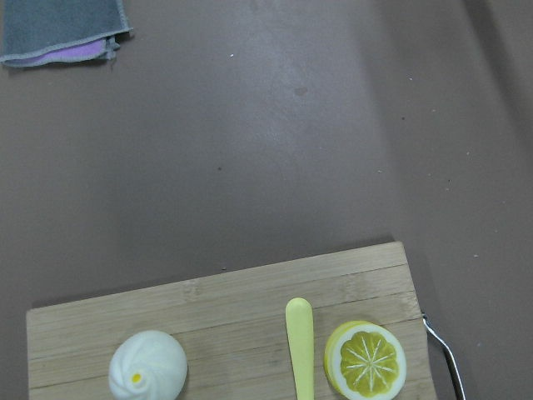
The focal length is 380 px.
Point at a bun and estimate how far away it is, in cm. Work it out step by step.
Pixel: (147, 368)
Opposite edges: (109, 365), (186, 365)
Apparent span = 186 - 109 = 77 px
Physical span: about 5.7 cm
Depth = focal length * physical span / apparent span = 380 * 5.7 / 77 = 28.1 cm
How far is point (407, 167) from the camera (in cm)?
36.4
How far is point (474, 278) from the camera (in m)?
0.34
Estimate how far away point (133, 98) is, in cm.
39.1
